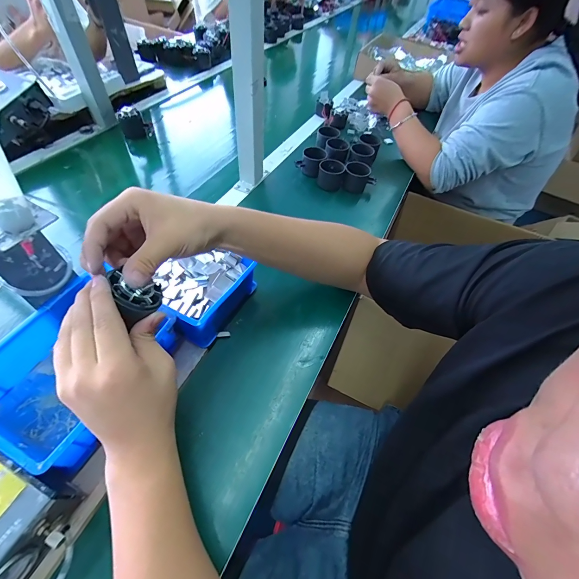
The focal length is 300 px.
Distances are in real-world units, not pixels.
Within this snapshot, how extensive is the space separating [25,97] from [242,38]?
0.518 meters

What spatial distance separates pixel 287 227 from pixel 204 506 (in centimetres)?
32.8

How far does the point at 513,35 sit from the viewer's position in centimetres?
61.3

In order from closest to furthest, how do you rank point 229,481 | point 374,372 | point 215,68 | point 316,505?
1. point 229,481
2. point 316,505
3. point 374,372
4. point 215,68

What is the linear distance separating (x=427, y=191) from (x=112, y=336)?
2.645 feet

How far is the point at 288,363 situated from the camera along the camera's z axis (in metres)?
0.432

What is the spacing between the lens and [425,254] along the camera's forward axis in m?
0.364

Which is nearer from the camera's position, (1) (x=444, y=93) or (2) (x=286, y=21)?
(1) (x=444, y=93)

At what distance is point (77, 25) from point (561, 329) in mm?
929

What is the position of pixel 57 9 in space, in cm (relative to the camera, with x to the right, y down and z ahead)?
(-44.7, -54.0, 57.7)

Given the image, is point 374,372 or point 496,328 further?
point 374,372

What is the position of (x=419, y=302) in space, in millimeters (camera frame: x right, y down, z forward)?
(155, 16, 357)

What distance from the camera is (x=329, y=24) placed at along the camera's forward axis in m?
1.685

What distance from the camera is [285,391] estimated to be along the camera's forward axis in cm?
40.9

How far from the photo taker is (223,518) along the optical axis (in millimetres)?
312

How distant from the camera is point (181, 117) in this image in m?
1.785

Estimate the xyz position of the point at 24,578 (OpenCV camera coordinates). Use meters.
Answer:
(-0.238, 0.259, 0.268)

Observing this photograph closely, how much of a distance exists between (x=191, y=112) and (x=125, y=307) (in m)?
1.855

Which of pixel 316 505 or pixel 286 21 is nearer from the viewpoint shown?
pixel 316 505

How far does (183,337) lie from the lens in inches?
16.84

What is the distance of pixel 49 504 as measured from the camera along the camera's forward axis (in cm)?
26.6

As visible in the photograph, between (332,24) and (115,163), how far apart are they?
1.636 m

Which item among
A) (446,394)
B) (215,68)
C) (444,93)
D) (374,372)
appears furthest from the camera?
(215,68)
